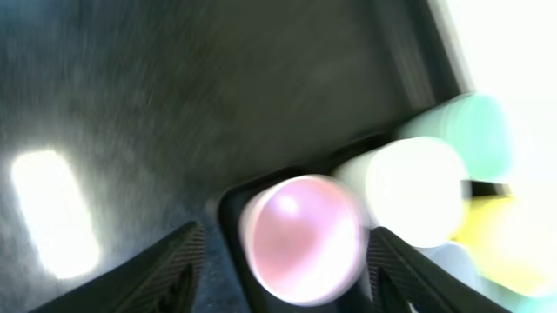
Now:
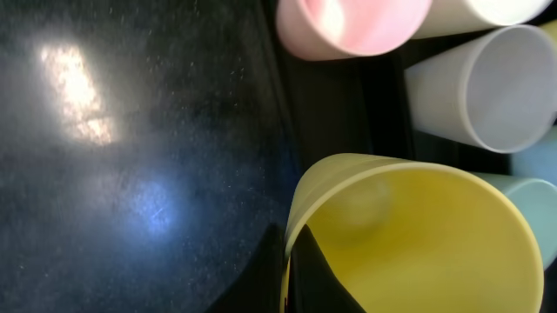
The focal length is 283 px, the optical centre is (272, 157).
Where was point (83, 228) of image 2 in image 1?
out of view
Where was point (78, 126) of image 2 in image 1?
out of view
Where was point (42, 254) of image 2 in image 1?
out of view
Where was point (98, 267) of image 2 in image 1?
out of view
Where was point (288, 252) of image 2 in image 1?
on the gripper
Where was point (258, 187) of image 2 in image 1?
out of view
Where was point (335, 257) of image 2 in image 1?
out of view
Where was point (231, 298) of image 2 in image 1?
on the gripper
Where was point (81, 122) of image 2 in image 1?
out of view
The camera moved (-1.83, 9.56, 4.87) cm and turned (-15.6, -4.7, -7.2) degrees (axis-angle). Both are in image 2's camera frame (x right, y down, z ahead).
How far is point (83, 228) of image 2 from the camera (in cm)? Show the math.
In image 1: out of view, so can't triangulate
Estimated depth ≈ 20.1 cm
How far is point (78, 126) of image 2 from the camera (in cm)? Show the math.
In image 1: out of view, so can't triangulate
Estimated depth ≈ 19.2 cm
